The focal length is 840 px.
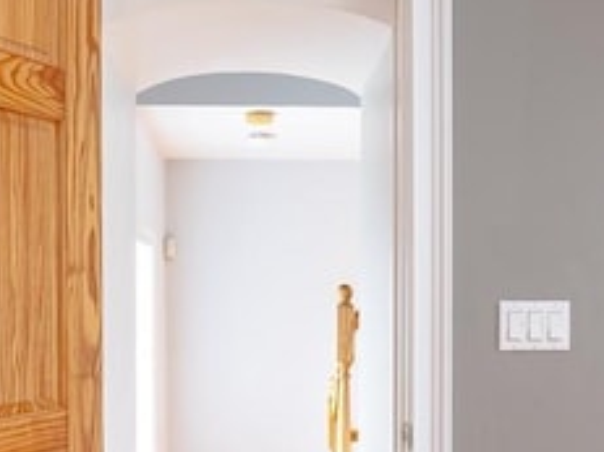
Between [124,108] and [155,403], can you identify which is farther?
[155,403]

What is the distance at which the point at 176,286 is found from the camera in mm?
6052

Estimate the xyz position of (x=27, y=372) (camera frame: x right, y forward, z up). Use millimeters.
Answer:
(-556, 1653, -298)

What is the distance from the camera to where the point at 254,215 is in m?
6.10

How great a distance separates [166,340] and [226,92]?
2463mm

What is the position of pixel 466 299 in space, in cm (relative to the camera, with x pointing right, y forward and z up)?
(38, 195, -17)

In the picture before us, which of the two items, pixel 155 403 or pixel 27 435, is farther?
pixel 155 403

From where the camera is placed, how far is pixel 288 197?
612 centimetres

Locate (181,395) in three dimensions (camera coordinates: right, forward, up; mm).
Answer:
(-890, 6050, -1257)

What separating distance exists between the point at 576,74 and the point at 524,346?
64 cm

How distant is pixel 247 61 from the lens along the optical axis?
10.7 ft

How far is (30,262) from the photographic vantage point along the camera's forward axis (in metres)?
1.68

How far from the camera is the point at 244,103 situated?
4.06 m

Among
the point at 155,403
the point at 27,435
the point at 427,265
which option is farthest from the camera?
the point at 155,403

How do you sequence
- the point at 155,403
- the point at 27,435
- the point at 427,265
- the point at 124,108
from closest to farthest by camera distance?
the point at 27,435 → the point at 427,265 → the point at 124,108 → the point at 155,403

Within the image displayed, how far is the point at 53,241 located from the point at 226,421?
14.9ft

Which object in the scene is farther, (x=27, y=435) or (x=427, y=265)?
(x=427, y=265)

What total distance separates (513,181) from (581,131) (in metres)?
0.19

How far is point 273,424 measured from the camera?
606cm

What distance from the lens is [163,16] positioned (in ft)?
8.21

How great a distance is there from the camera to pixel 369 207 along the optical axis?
280 cm

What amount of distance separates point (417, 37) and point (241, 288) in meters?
4.28

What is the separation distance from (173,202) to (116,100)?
3.57 meters
